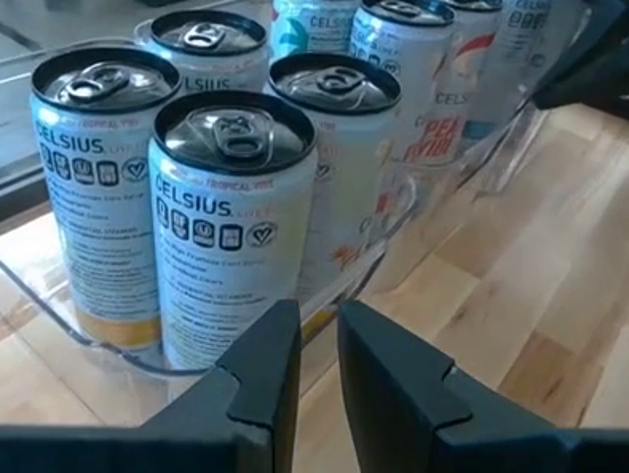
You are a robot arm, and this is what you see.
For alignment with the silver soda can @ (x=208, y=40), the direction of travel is left.
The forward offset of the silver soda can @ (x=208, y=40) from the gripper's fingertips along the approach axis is 15.0 centimeters.
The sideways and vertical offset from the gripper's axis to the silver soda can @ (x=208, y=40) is 4.2 centimeters left and 5.8 centimeters up.
